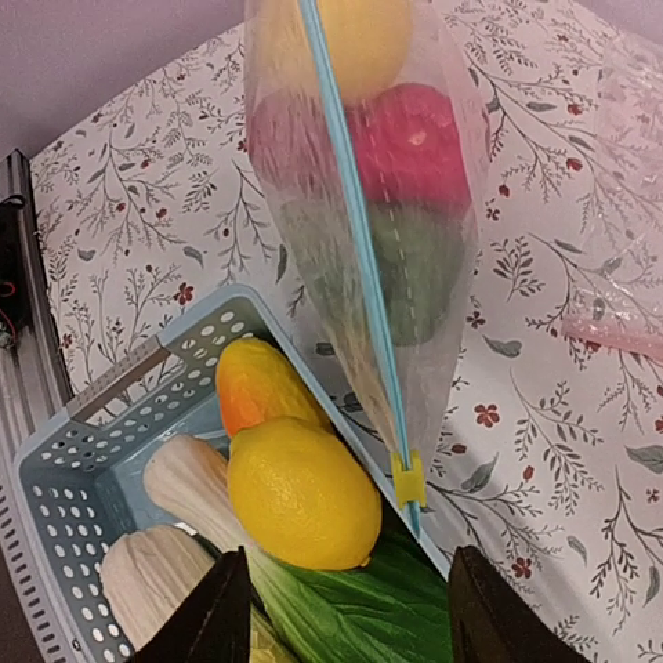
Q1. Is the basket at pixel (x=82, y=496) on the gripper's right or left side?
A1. left

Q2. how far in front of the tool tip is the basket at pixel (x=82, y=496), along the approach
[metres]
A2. about 0.159 metres

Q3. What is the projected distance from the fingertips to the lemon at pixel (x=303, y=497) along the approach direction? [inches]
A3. about 3.4 inches

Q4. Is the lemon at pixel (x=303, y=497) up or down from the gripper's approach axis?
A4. down

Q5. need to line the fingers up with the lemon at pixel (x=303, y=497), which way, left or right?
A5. left

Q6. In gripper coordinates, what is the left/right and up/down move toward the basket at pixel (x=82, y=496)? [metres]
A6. 0.198 metres to the left and 0.157 metres down

